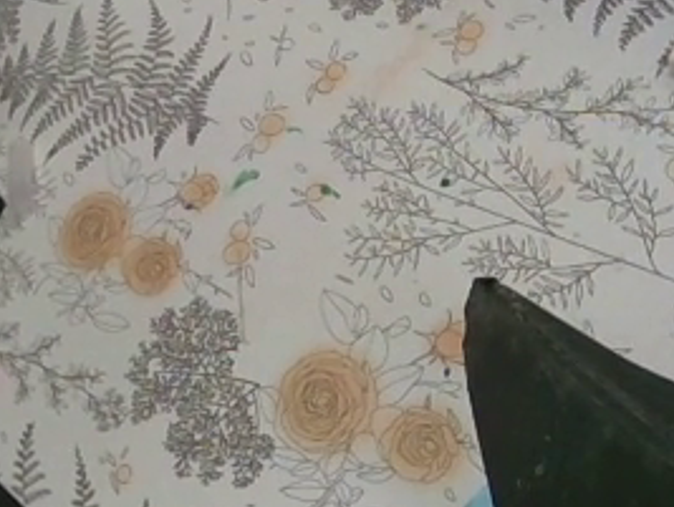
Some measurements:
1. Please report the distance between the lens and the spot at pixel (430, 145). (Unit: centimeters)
around 40.5 cm
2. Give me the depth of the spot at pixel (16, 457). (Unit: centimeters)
around 42.7 cm
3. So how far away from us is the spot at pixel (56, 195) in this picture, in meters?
around 0.473 m
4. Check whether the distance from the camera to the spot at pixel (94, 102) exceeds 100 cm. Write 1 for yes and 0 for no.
0
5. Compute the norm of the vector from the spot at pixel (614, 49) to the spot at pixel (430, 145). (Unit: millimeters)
around 79 mm
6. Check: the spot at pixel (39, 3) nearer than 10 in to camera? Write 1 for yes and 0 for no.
0
